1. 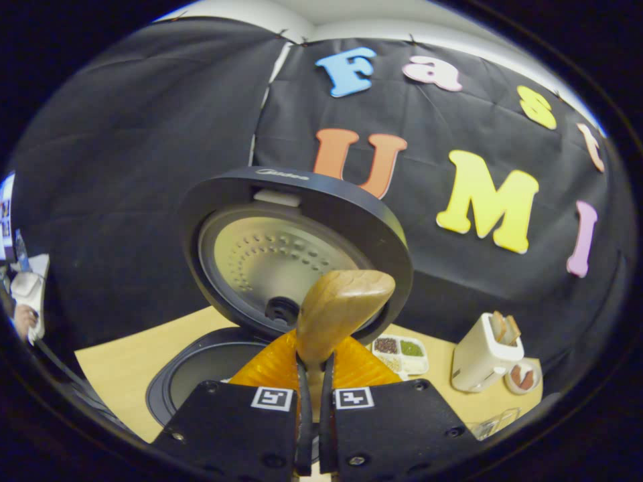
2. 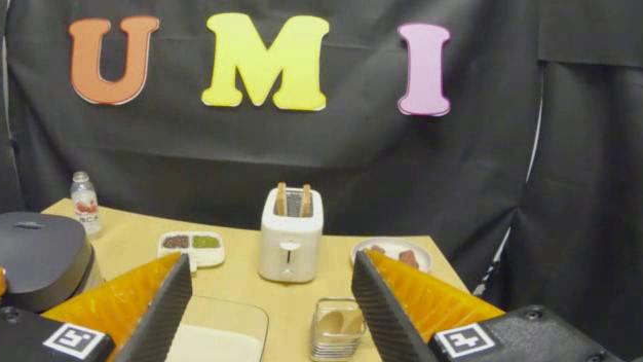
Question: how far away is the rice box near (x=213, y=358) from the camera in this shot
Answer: 44.2 cm

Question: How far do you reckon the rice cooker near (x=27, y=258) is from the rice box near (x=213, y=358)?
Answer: 32.8 cm

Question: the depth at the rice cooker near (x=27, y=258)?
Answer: 30.7 cm

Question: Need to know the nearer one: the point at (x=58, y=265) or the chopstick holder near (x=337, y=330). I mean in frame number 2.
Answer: the point at (x=58, y=265)

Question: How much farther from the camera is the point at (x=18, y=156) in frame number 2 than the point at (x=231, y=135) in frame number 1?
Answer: 17.2 cm

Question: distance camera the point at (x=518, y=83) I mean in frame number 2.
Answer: 95.1 cm

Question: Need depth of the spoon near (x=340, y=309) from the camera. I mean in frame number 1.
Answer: 7.8 cm

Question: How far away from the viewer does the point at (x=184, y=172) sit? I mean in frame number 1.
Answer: 64.3 cm

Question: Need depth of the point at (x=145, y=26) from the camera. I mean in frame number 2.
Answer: 76.9 cm

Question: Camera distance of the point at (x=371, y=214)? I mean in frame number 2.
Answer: 103.6 cm

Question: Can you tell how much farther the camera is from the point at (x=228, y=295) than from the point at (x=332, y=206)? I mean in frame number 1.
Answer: 9.9 cm

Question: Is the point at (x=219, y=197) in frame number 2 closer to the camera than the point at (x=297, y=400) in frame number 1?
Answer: no

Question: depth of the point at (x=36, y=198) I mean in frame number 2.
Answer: 87.7 cm

